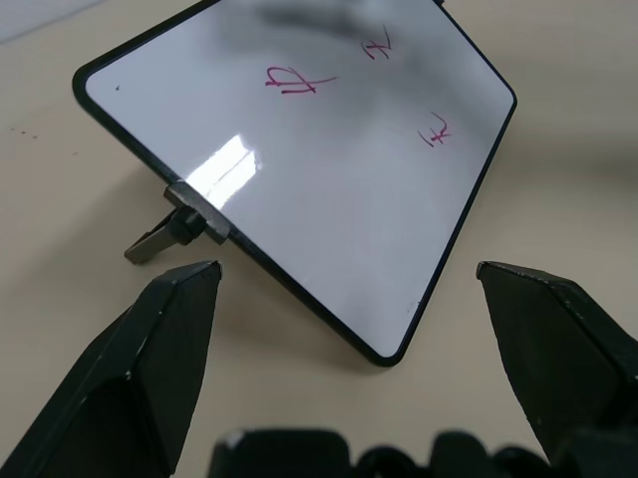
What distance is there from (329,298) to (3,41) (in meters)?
0.462

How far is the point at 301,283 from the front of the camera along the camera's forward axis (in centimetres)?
18.9

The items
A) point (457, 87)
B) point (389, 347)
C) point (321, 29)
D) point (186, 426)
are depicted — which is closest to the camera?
point (186, 426)

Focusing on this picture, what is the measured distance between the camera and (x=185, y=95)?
18.5 cm

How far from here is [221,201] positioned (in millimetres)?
179

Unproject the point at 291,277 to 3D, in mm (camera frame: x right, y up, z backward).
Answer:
(-13, -17, -187)

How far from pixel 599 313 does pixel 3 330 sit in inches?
11.08

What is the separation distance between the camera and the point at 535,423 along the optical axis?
0.254 feet

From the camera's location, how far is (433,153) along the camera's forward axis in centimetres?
26.3

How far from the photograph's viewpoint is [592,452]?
50mm

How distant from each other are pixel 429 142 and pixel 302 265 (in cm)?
13.4

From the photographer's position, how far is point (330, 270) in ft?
0.651

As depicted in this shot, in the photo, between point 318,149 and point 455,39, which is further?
point 455,39

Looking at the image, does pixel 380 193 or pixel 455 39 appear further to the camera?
pixel 455 39

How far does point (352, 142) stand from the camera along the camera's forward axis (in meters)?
0.230

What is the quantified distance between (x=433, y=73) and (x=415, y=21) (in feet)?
0.150

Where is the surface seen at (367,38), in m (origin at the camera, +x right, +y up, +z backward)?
(0.032, 0.138, -0.264)

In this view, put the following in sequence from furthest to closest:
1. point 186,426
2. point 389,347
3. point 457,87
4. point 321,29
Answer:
point 457,87 > point 321,29 > point 389,347 > point 186,426

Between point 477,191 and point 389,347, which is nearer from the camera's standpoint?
point 389,347

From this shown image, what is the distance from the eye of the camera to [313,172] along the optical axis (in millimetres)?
210

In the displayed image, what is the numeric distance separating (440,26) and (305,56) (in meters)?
0.148

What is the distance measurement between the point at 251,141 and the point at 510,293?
145 millimetres

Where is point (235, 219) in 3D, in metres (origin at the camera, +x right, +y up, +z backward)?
(-0.038, 0.010, -0.180)
